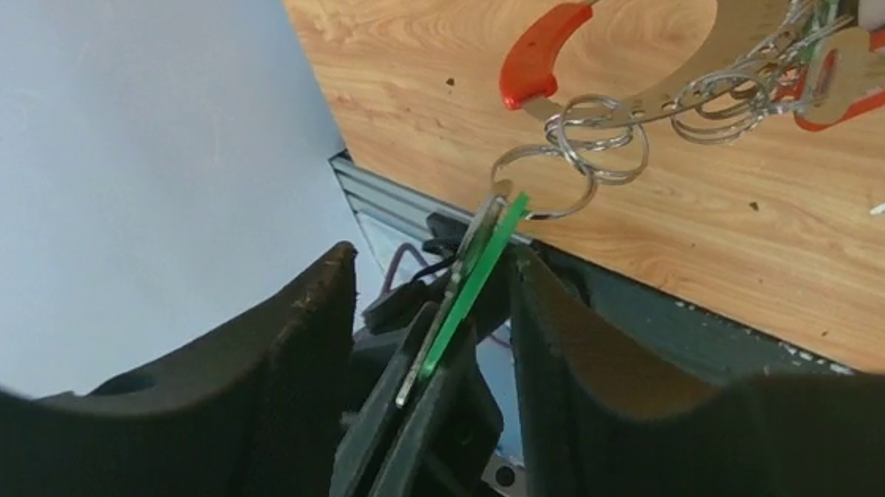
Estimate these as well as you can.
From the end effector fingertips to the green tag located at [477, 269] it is 12mm.
